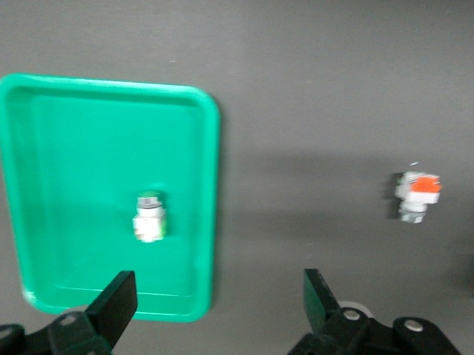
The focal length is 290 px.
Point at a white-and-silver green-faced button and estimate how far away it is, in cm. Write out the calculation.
Location: (149, 217)
Opposite edges: (149, 195), (149, 242)
Size in the image = 242 - 195 = 47 px
Actual size ≈ 6.1 cm
Distance from the camera = focal length × actual size / size in the image = 290 × 6.1 / 47 = 37.6 cm
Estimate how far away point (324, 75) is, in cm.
34.8
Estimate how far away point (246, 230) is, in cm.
40.7
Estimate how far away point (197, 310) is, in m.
0.413
